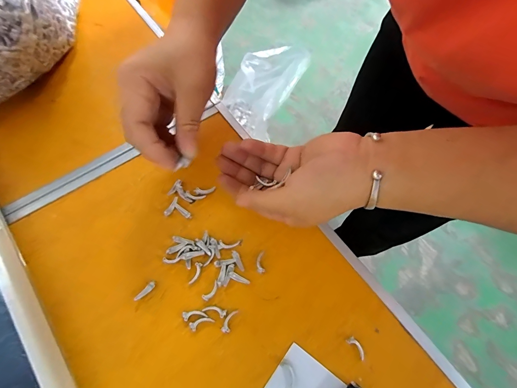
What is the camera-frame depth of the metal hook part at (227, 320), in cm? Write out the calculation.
Edge pixels: (233, 310), (224, 333)
Physical size across the view ≈ 2.1 cm
Size in the image = √((233 − 224)² + (333 − 310)²) = 25 px
Focal length ≈ 290 px
Depth = focal length × physical size ÷ size in the image = 290 × 2.1 ÷ 25 = 24.4 cm
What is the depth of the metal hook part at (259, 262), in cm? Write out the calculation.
Edge pixels: (261, 251), (263, 273)
Physical size across the view ≈ 2.1 cm
Size in the image = √((263 − 261)² + (273 − 251)²) = 22 px
Depth = focal length × physical size ÷ size in the image = 290 × 2.1 ÷ 22 = 27.7 cm
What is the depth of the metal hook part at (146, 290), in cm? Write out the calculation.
Edge pixels: (155, 281), (135, 301)
Physical size across the view ≈ 2.4 cm
Size in the image = √((155 − 135)² + (301 − 281)²) = 28 px
Depth = focal length × physical size ÷ size in the image = 290 × 2.4 ÷ 28 = 24.9 cm
